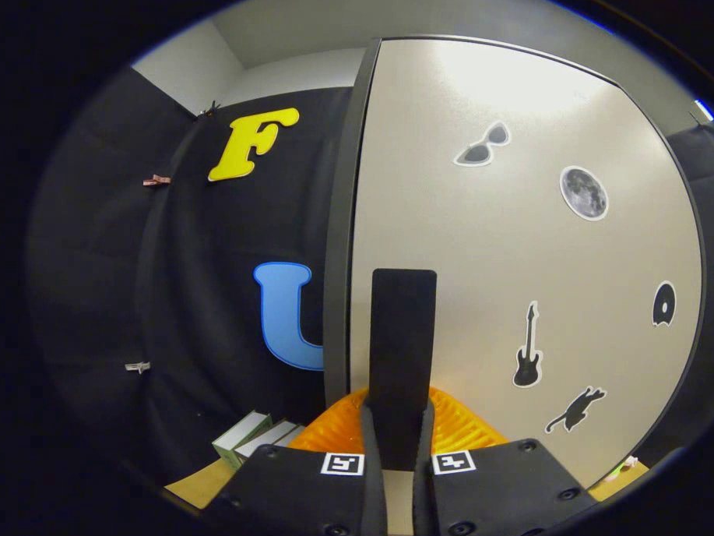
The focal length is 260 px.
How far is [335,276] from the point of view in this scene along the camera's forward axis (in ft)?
0.49

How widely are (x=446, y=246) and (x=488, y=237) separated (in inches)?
1.03

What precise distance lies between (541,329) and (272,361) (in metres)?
0.65

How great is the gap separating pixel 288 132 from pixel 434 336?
2.539 ft

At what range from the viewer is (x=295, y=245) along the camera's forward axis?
610 millimetres

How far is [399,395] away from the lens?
0.10 m

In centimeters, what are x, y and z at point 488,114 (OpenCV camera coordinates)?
(9.2, -13.2, 13.5)

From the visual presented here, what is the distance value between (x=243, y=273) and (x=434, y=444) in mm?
657

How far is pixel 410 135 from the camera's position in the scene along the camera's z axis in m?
0.15

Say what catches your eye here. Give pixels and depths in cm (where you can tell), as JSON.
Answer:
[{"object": "table", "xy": [193, 485]}, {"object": "pale cabinet door", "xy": [516, 244], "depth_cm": 12.3}]

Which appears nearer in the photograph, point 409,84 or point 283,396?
point 409,84

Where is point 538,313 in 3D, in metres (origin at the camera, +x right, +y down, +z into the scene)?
(0.104, 0.030, 0.115)

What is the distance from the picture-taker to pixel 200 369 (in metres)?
0.64

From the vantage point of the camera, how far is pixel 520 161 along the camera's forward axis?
12.6 centimetres

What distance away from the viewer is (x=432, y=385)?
12.7 centimetres

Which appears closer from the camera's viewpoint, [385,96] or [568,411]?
[568,411]

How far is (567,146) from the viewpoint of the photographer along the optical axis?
0.383ft

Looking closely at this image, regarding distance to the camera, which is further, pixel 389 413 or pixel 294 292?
pixel 294 292
